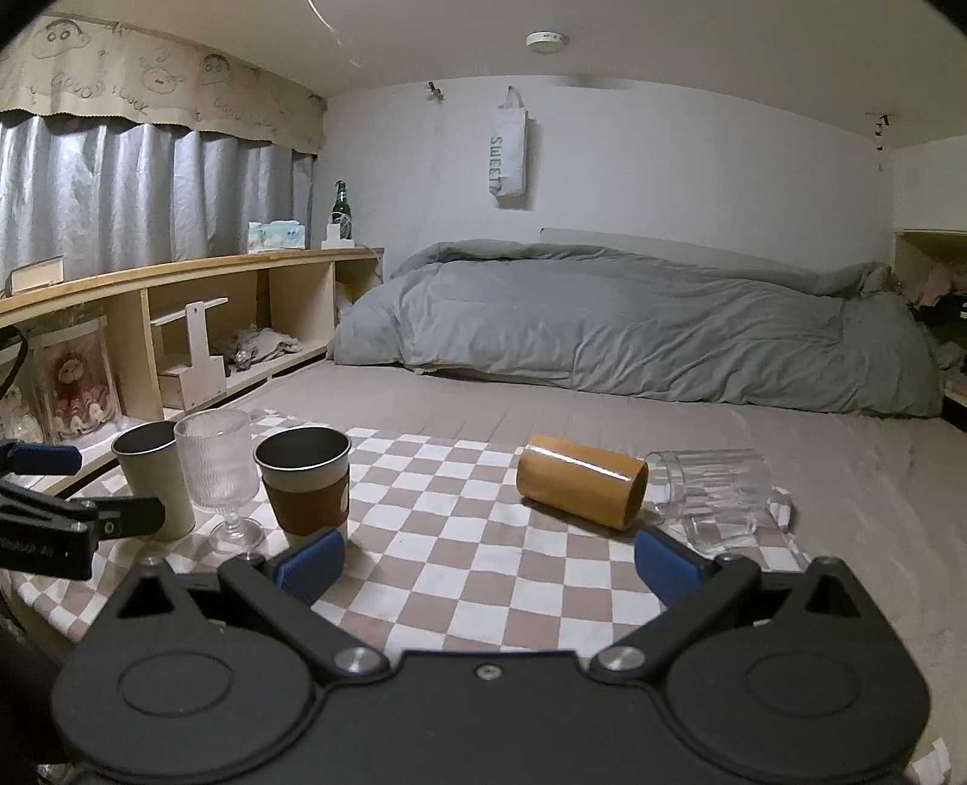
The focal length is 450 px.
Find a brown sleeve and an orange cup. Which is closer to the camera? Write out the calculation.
Brown sleeve: pixel (310, 509), depth ≈ 32.6 cm
Orange cup: pixel (581, 482), depth ≈ 41.1 cm
Depths: 32.6 < 41.1
Closer: brown sleeve
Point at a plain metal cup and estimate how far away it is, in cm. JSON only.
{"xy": [150, 477], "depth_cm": 31.6}
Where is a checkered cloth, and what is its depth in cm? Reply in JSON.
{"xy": [459, 544], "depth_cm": 39.4}
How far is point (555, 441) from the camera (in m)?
0.45
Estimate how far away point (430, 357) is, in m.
1.12
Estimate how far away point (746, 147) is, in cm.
111.9
